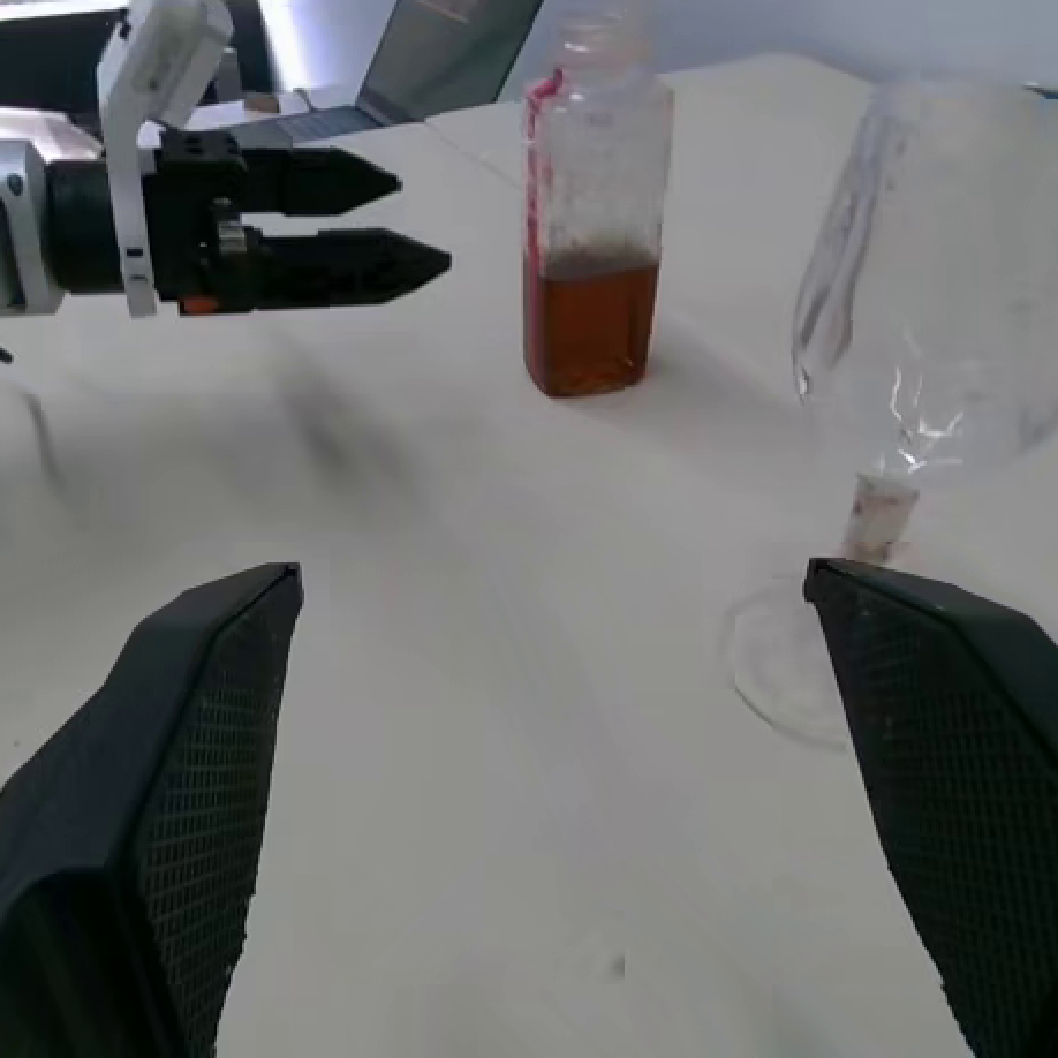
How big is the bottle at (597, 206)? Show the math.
Physical size ≈ 15.4 cm
Endpoints: (595, 393), (600, 15)
Size in pixels = sqrt((600 - 595)^2 + (393 - 15)^2) = 378 px
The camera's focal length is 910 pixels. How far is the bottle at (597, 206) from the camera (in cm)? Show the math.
Distance = focal length * physical size / size in pixels = 910 * 15.4 / 378 = 37.1 cm
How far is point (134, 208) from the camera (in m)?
0.31
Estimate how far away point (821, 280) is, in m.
0.20
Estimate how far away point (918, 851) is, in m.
0.08
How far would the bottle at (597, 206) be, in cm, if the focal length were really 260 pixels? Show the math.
Distance = focal length * physical size / size in pixels = 260 * 15.4 / 378 = 10.6 cm
